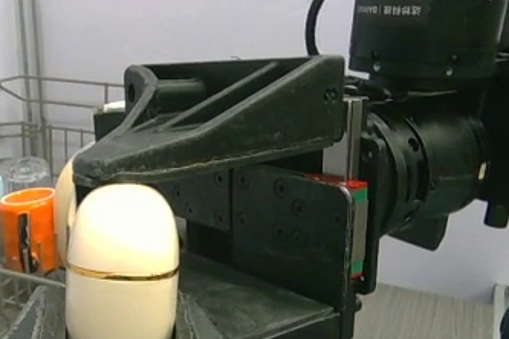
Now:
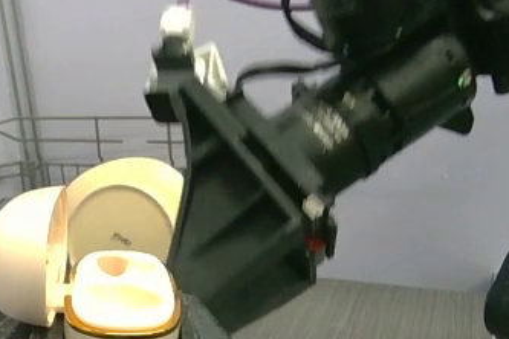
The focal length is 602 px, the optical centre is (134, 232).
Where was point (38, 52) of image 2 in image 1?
[52, 9]
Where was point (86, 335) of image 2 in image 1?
moved
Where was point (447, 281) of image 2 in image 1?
[447, 286]
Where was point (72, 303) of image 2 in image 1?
moved
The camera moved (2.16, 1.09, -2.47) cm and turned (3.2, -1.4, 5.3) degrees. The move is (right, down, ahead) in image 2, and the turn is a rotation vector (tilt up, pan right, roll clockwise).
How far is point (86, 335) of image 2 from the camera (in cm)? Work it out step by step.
Same point in image 1: it moved, so can't triangulate
Depth by eye ≈ 11.0 cm
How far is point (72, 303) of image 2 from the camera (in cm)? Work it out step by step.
Same point in image 1: it moved, so can't triangulate
Depth by eye ≈ 11.7 cm
